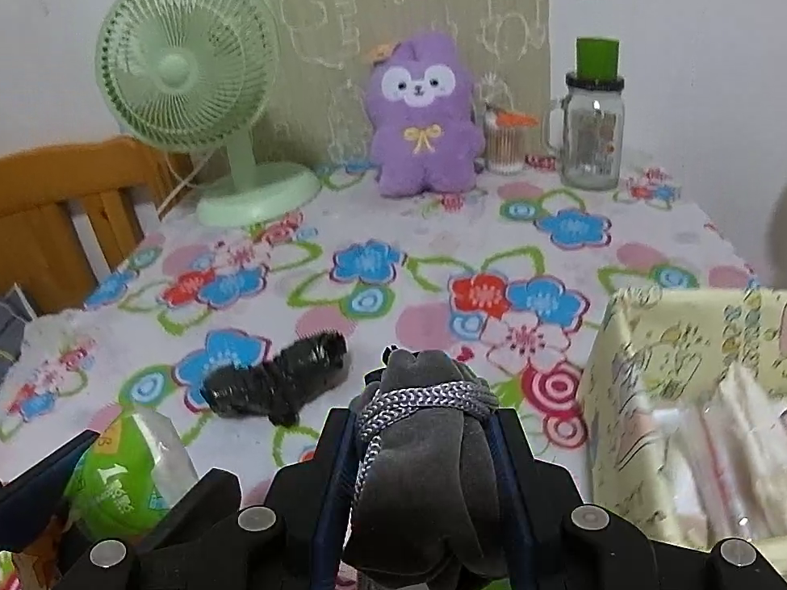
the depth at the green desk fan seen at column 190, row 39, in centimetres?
40.9
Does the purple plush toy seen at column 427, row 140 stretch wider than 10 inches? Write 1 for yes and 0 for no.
0
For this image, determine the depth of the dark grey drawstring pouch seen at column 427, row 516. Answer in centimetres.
9.1
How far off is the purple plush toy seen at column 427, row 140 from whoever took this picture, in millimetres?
565
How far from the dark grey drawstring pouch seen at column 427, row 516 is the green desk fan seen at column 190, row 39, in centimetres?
49.6
